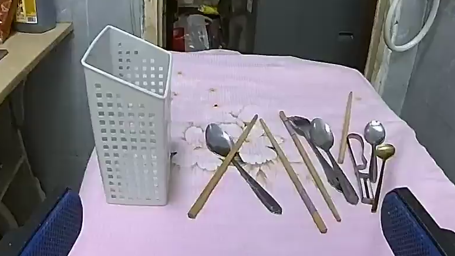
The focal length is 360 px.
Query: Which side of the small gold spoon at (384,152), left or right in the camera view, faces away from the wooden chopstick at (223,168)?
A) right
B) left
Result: A)
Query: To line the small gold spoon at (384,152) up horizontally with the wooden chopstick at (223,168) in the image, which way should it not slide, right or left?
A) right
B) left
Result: A)
